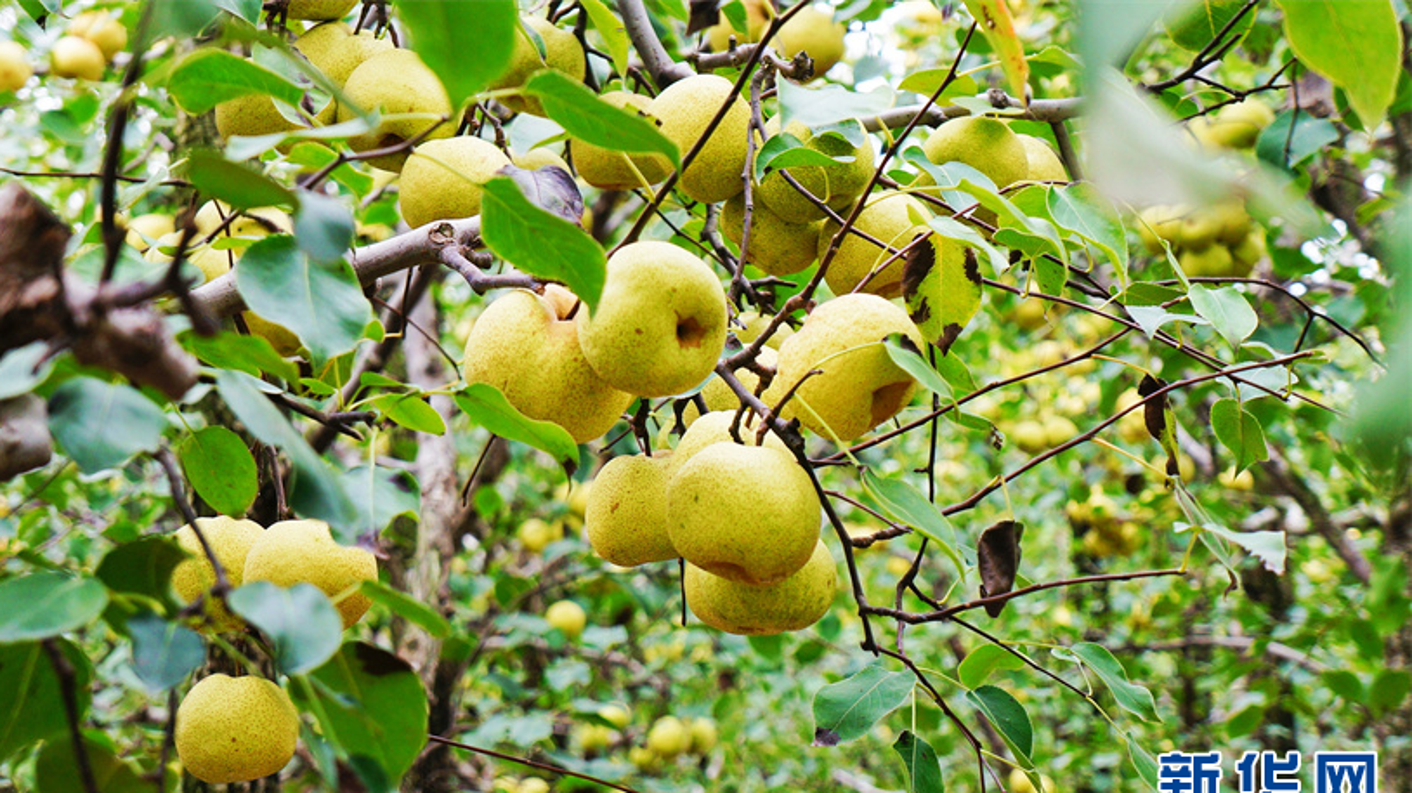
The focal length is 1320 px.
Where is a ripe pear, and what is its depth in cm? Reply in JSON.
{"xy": [542, 363], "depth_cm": 66.7}
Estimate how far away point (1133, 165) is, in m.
0.254
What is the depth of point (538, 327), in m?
0.672
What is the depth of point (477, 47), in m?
0.445
